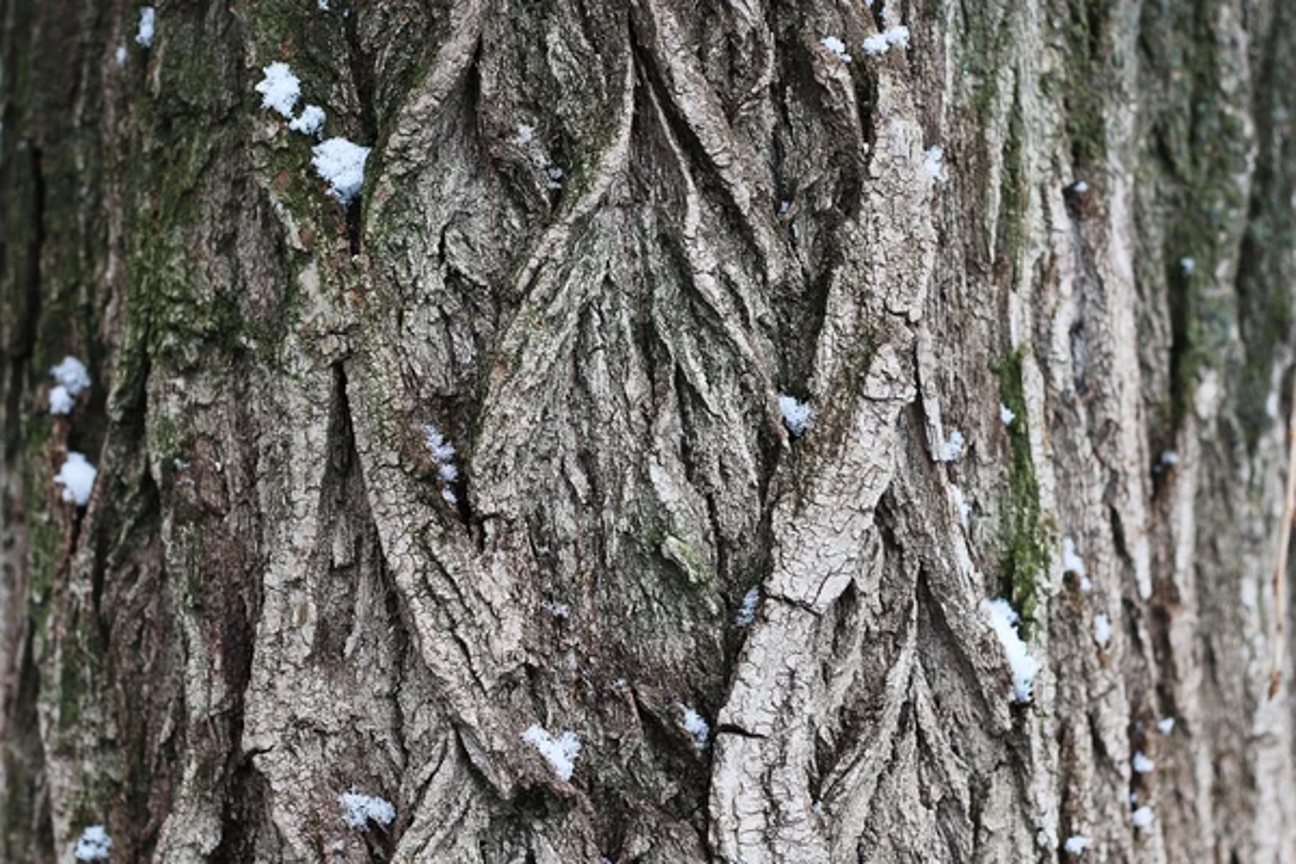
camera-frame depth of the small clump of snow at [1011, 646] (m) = 0.68
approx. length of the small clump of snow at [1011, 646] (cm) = 5
